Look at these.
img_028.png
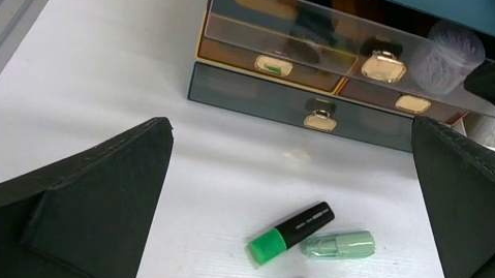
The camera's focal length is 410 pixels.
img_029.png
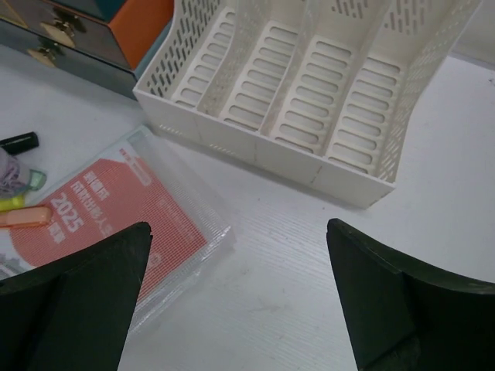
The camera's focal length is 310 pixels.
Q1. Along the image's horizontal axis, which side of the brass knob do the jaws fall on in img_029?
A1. right

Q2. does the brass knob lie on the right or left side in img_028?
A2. right

